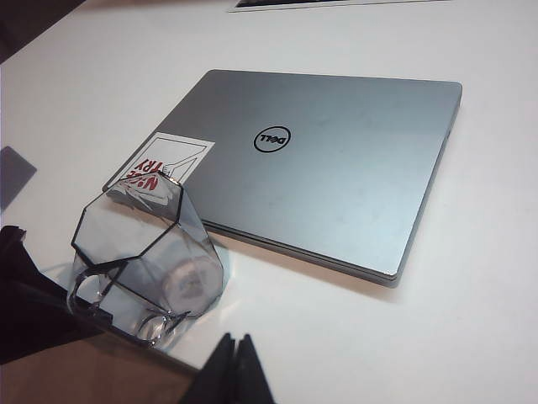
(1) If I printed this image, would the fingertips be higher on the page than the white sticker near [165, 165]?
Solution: no
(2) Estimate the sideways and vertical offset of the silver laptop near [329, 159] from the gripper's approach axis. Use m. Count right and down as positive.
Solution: (0.06, 0.07)
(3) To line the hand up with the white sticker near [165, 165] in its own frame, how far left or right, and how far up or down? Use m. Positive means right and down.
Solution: (-0.12, 0.10)
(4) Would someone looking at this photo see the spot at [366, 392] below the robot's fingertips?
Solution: yes
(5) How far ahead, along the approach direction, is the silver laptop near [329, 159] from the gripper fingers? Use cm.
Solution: 27
